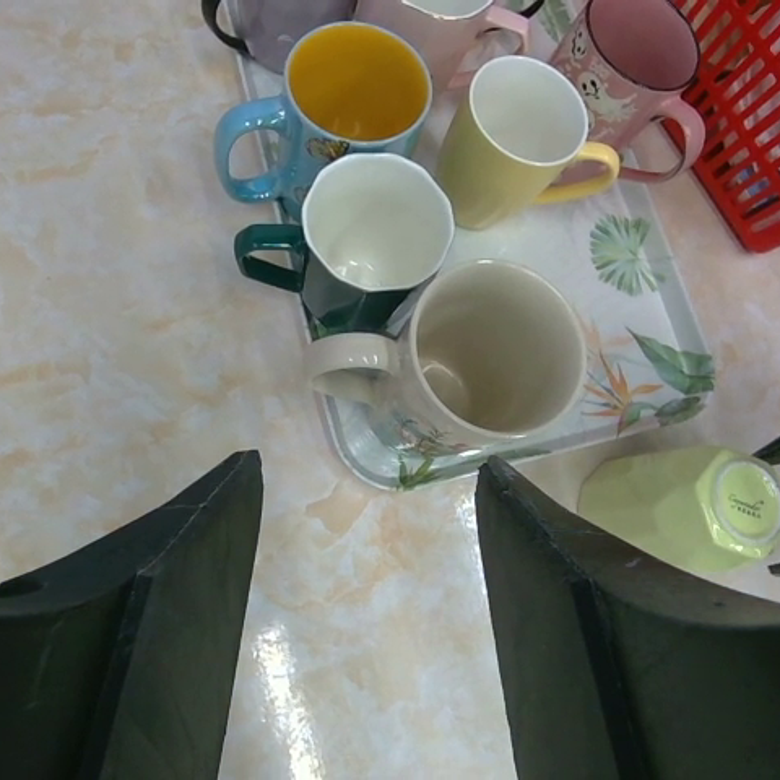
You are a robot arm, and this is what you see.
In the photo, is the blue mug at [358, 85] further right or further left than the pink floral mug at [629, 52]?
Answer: left
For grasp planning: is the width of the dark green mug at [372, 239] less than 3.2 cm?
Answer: nope
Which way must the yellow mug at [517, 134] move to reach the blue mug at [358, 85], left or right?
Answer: left
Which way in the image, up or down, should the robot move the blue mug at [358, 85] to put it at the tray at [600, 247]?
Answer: down
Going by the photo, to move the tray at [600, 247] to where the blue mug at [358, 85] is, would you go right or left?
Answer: left
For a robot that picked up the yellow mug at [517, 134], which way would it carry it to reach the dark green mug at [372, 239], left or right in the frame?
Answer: left
